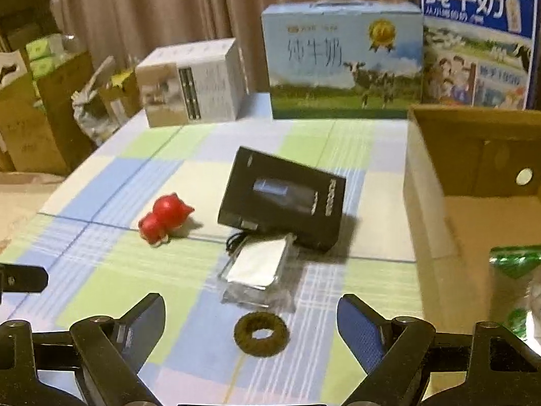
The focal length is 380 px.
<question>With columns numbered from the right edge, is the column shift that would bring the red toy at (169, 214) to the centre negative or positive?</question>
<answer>negative</answer>
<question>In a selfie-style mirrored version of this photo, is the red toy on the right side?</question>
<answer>yes</answer>
